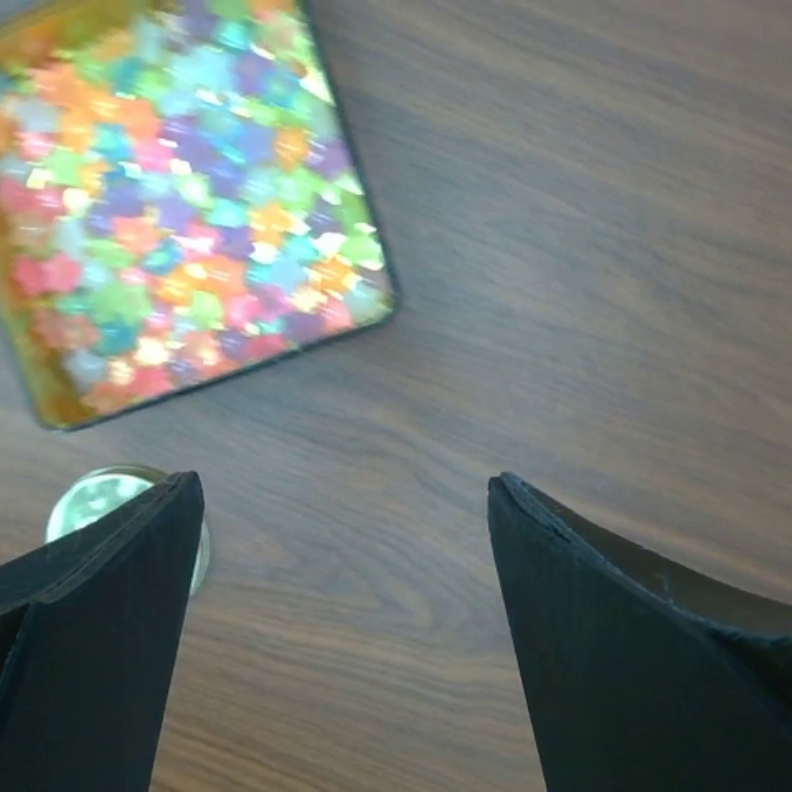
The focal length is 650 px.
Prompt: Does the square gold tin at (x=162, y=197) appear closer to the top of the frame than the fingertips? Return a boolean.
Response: True.

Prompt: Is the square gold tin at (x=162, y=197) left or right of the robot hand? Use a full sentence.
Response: Relative to my fingers, the square gold tin at (x=162, y=197) is on my left.

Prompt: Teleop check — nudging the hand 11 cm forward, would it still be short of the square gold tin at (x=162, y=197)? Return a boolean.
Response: true

